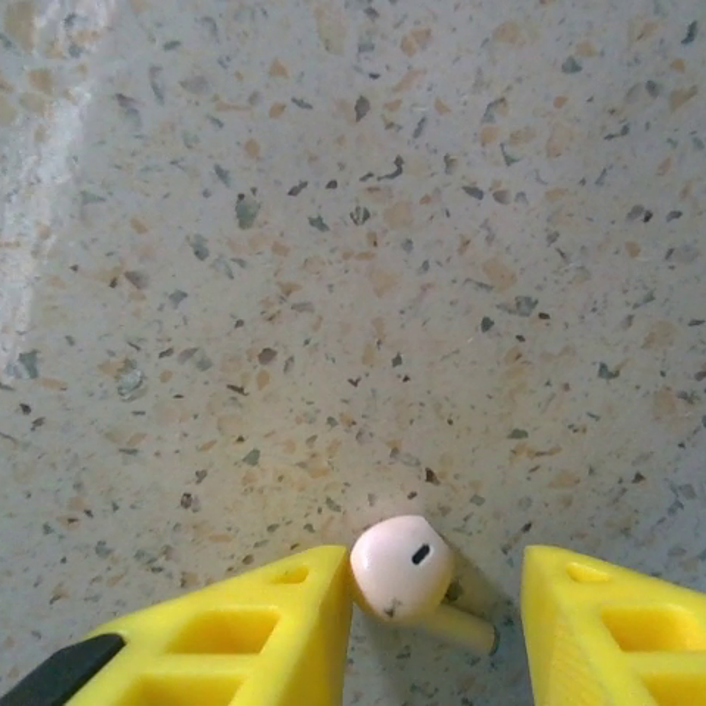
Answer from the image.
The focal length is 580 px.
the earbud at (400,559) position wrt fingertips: 0.2in to the left, then 0.3in up, then 0.2in back
